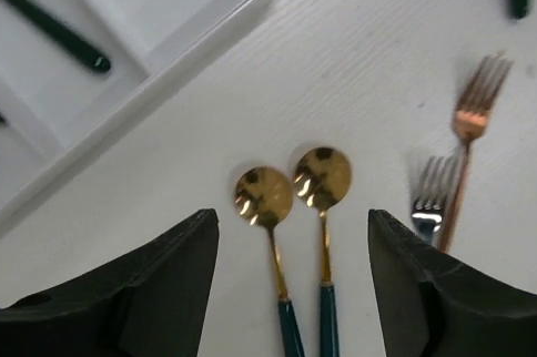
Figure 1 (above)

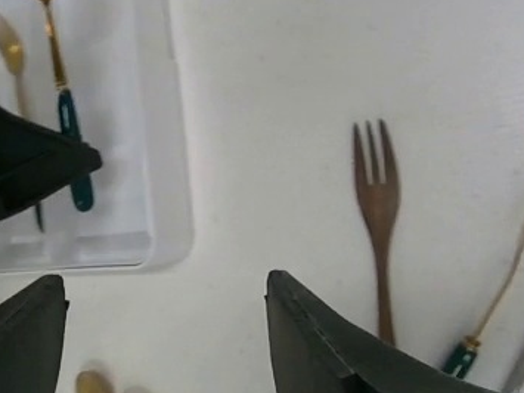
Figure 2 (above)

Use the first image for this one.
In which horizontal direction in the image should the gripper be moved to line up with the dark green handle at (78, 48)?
left
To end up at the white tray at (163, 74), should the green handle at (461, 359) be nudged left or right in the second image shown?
left
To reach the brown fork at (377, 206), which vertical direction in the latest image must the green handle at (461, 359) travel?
up
